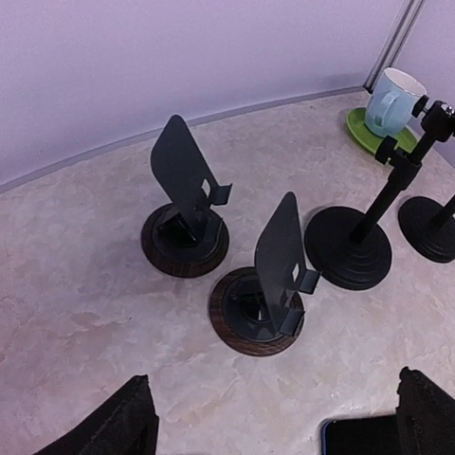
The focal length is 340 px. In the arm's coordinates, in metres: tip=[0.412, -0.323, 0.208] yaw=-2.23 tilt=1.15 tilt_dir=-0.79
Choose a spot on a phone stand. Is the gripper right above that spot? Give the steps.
Phone stand: at (179, 168)
Going straight down, the gripper lands at: (215, 431)
Error right in the picture ≈ -0.053 m
Error up in the picture ≈ 0.181 m
Picture right, in the arm's axes = (cos(yaw), sin(yaw)) = (cos(-2.23), sin(-2.23)) = (-0.612, -0.790)
Picture up, in the arm's axes = (-sin(yaw), cos(yaw)) = (0.790, -0.612)
Move = error right * picture right + error up * picture up = -0.053 * (-0.612, -0.790) + 0.181 * (0.790, -0.612) = (0.175, -0.069) m
Goal = tip + move = (0.412, -0.323) + (0.175, -0.069) = (0.587, -0.392) m
Length of the move = sqrt(0.175^2 + (-0.069)^2) = 0.188 m
Lined up (within 0.02 m)? 0.188 >= 0.02, so no
